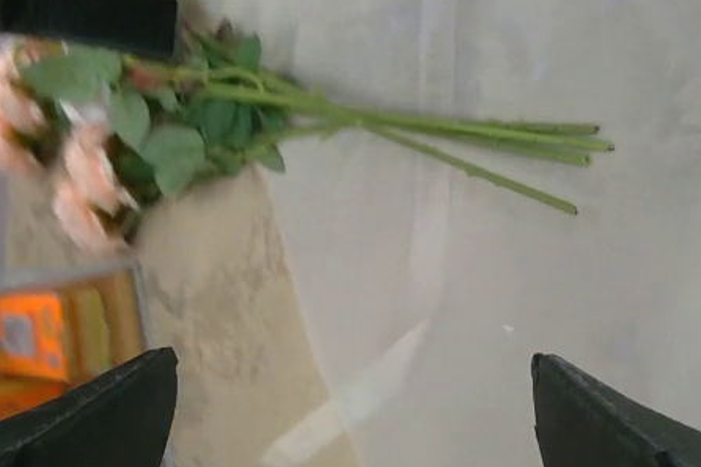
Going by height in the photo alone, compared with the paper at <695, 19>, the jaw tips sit lower.
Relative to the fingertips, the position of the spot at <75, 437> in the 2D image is lower.
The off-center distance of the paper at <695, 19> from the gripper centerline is 0.164m to the right.
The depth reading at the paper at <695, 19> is 0.303m.
